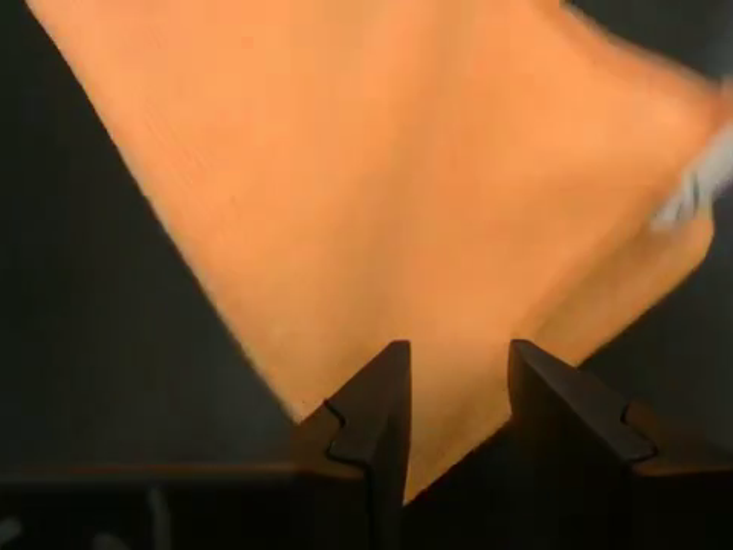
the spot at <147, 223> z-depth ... 15.0 centimeters.
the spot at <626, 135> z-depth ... 13.5 centimeters.
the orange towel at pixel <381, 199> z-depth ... 13.6 centimeters.
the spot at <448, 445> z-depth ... 11.9 centimeters.
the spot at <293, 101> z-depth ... 14.6 centimeters.
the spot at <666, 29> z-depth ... 18.2 centimeters.
